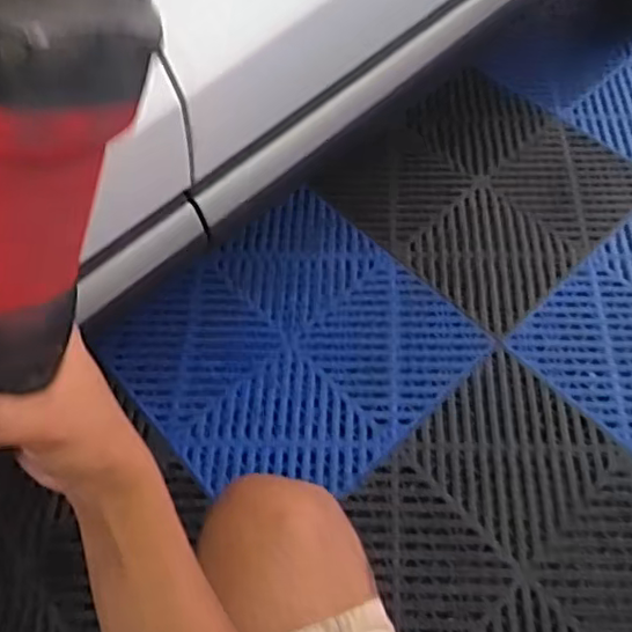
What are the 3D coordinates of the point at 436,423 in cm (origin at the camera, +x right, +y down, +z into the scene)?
(15.1, 13.1, 87.8)

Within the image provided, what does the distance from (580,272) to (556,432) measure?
24.7 cm

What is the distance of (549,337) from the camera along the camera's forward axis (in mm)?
928

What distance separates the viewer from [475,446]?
2.825 ft

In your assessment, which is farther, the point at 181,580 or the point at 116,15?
the point at 181,580

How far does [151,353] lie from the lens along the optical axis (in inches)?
37.39

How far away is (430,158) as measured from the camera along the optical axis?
1093mm

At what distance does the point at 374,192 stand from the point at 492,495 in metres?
0.49

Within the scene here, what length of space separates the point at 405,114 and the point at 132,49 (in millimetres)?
922

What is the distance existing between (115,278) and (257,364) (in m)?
0.39

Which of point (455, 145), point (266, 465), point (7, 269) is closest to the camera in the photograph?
point (7, 269)

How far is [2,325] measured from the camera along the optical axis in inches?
12.37

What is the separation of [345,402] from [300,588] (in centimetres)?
43.0

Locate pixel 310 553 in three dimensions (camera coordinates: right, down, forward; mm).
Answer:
(-3, 160, 496)

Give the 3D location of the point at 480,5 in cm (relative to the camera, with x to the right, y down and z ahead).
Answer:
(17.6, -33.1, 70.2)

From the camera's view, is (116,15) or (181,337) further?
(181,337)

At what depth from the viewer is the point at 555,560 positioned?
0.80 meters

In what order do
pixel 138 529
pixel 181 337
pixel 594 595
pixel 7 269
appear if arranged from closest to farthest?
pixel 7 269 → pixel 138 529 → pixel 594 595 → pixel 181 337

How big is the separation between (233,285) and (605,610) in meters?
0.60

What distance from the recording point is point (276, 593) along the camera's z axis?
48.0cm

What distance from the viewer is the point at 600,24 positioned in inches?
45.35

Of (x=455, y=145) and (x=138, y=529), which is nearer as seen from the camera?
(x=138, y=529)

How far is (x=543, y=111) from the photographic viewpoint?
1.13m
